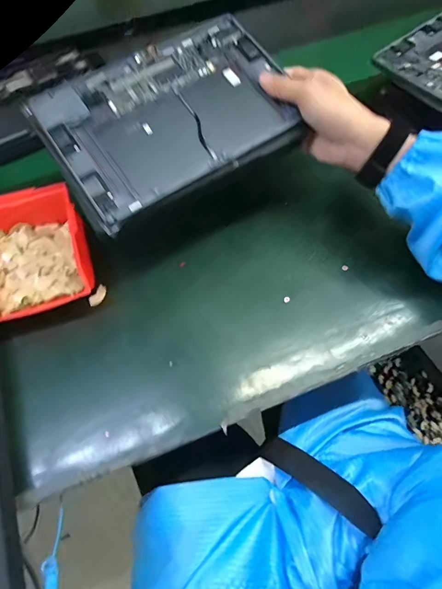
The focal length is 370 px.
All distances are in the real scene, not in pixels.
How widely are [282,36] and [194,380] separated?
2.641 feet

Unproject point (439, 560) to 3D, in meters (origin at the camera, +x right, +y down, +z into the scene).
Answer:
(0.136, 0.166, 0.229)

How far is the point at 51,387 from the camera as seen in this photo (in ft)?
1.250

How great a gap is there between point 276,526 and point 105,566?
81.9 cm

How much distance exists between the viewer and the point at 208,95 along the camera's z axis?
39.7cm

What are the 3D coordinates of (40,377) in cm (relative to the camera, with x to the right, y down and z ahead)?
(-18.8, 8.7, 38.3)

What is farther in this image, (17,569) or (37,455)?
(37,455)

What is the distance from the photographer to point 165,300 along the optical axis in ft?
1.377

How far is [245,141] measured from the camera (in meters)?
0.378

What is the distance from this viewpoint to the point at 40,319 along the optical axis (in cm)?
40.3

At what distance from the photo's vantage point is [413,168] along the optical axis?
0.350m

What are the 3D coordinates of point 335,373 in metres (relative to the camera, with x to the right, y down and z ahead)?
(0.119, 0.082, 0.379)

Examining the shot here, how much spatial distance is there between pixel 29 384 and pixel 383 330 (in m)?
0.373

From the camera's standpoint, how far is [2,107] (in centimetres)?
54.3

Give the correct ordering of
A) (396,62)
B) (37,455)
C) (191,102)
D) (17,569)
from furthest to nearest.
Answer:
(396,62)
(191,102)
(37,455)
(17,569)

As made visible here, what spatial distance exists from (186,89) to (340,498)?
448 millimetres

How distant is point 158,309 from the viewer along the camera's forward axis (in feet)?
1.369

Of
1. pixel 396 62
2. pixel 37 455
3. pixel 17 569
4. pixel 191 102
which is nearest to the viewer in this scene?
pixel 17 569

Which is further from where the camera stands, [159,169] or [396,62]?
[396,62]

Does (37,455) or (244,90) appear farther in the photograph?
(244,90)

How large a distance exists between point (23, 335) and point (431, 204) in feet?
1.417

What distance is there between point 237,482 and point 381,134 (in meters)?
0.396

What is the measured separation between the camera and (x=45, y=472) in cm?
33.9
